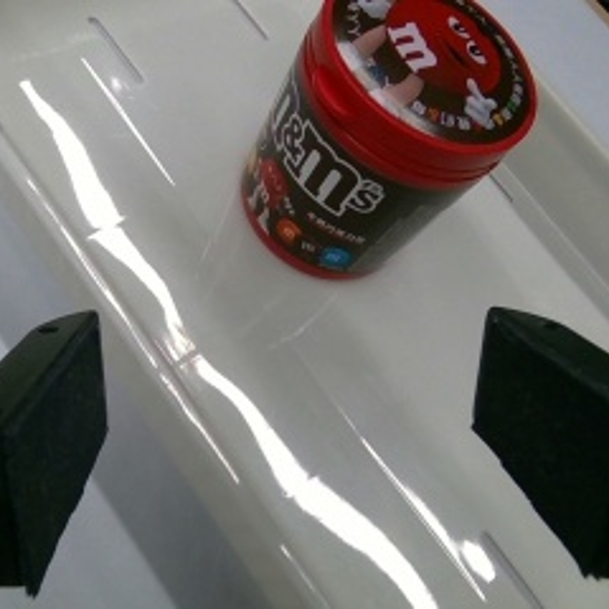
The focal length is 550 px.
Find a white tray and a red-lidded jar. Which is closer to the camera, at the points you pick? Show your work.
White tray: pixel (300, 374), depth ≈ 18.4 cm
Red-lidded jar: pixel (404, 107), depth ≈ 13.9 cm
Comparison: 13.9 < 18.4
Closer: red-lidded jar
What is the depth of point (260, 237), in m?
0.198
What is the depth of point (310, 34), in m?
0.151
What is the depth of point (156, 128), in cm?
20.3
